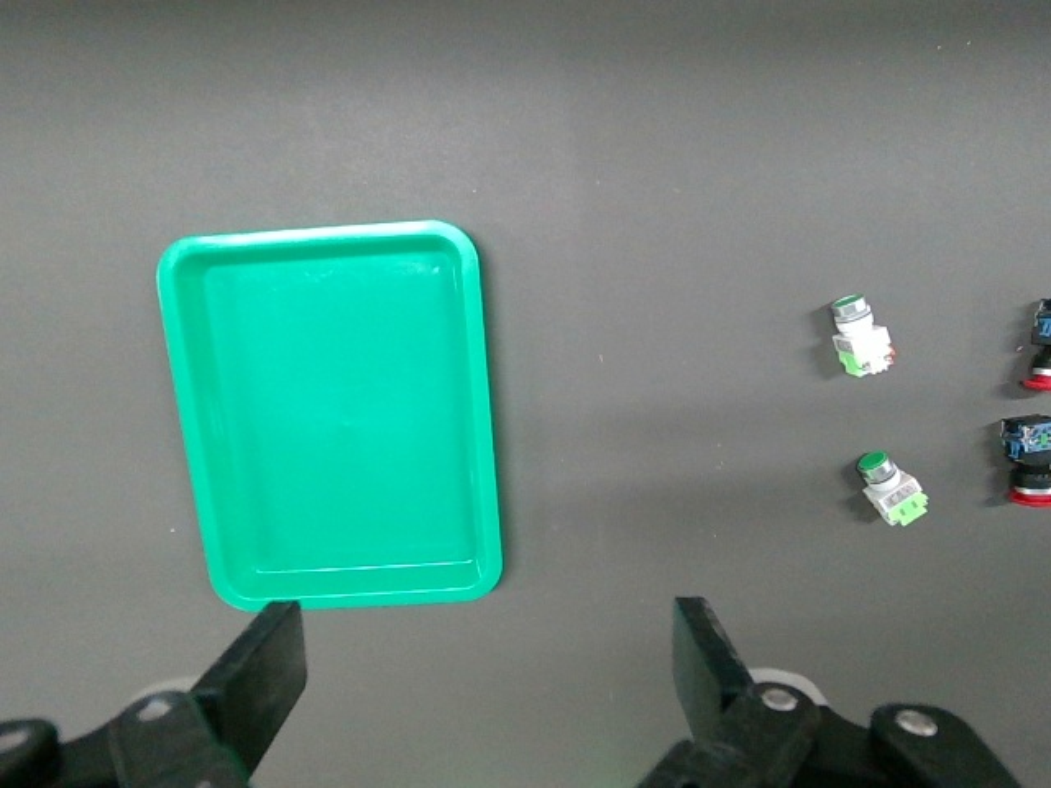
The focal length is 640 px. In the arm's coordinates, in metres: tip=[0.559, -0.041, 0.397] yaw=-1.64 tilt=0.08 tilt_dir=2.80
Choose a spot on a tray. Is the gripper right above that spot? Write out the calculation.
Tray: pixel (329, 409)
Spot straight below the gripper: (529, 395)
Error right in the picture ≈ -0.178 m
Error up in the picture ≈ -0.009 m
Picture right, in the arm's axes = (cos(yaw), sin(yaw)) = (cos(-1.64), sin(-1.64)) = (-0.069, -0.998)
Picture up, in the arm's axes = (-sin(yaw), cos(yaw)) = (0.998, -0.069)
Move = error right · picture right + error up · picture up = -0.178 · (-0.069, -0.998) + (-0.009) · (0.998, -0.069) = (0.003, 0.178) m
Goal = tip + move = (0.559, -0.041) + (0.003, 0.178) = (0.562, 0.137) m
Length of the move = √(0.003² + 0.178²) = 0.178 m
Lined up (within 0.02 m)? 0.178 ≥ 0.02, so no
